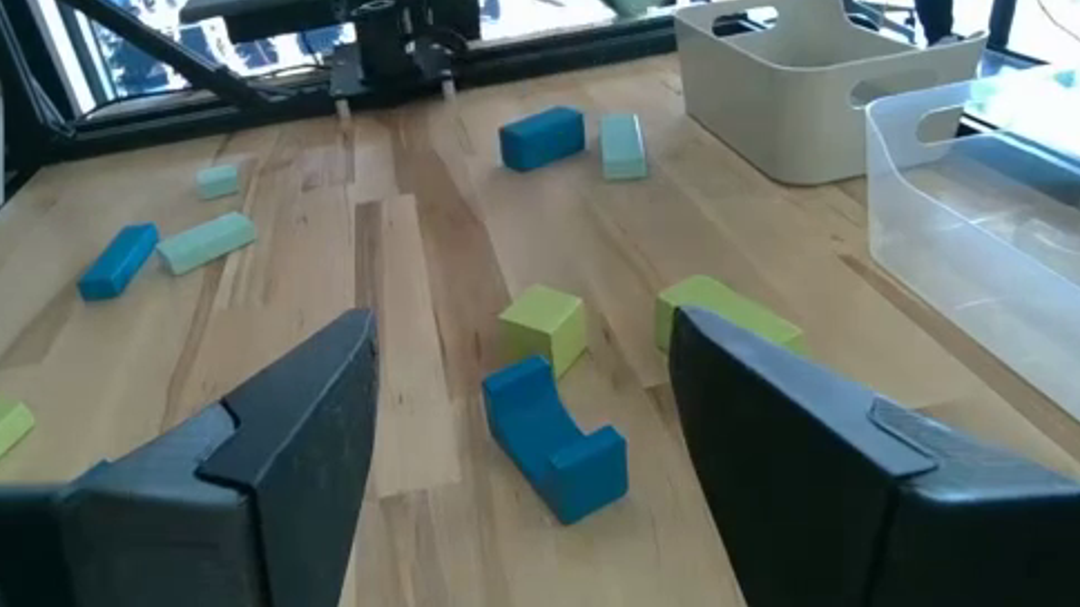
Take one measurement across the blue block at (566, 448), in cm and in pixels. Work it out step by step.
Real span ≈ 6.5 cm
Endpoints: (505, 369), (609, 503)
Span in pixels = √((609 - 505)² + (503 - 369)²) = 170 px
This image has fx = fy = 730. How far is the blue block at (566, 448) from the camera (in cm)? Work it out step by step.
Depth = focal length · real span / span in pixels = 730 · 6.5 / 170 = 27.9 cm
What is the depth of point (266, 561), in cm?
6.2
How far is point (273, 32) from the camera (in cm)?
105.2
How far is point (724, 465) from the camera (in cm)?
8.8
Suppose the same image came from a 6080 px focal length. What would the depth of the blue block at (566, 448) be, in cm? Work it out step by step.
Depth = focal length · real span / span in pixels = 6080 · 6.5 / 170 = 232.5 cm
